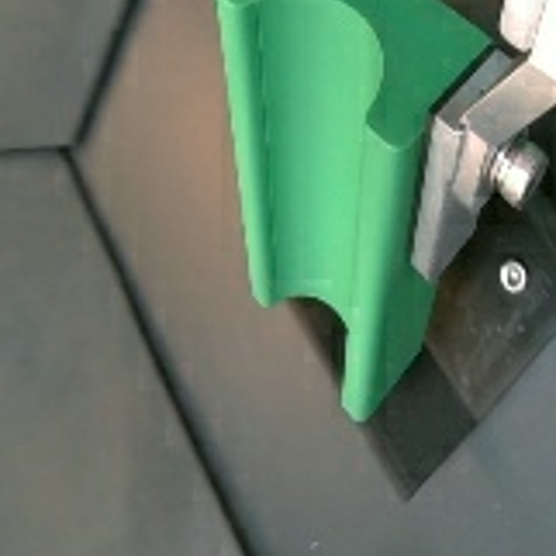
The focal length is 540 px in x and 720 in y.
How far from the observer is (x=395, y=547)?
0.26 m

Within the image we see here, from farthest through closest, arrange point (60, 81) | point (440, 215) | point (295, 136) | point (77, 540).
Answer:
point (60, 81), point (77, 540), point (295, 136), point (440, 215)

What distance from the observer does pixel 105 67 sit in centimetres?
38.8

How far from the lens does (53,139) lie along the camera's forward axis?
411mm

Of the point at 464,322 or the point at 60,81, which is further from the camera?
the point at 60,81

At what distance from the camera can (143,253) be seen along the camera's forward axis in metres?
0.37

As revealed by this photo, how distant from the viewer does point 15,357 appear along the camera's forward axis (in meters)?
0.36

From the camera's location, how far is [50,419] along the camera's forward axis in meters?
0.35

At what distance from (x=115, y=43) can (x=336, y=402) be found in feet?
0.80

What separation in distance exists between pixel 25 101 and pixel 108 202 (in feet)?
0.27

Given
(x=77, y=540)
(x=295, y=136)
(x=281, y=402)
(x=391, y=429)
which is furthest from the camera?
(x=77, y=540)

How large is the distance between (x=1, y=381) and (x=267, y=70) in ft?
0.94

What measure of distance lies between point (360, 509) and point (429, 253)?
171mm

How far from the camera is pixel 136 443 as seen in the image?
33.9 centimetres

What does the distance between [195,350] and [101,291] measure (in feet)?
0.26

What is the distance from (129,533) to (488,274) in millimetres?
230

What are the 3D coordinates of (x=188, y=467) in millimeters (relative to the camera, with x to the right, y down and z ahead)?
(-53, 85, 331)

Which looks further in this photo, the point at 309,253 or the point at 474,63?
the point at 309,253

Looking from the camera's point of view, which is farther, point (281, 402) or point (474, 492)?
point (281, 402)

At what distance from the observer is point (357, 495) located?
10.75 inches

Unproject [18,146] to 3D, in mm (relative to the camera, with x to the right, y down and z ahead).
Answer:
(-194, -75, 418)

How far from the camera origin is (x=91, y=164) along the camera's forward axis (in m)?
0.41

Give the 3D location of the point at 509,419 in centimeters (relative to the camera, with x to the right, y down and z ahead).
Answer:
(9.8, 4.5, 22.3)
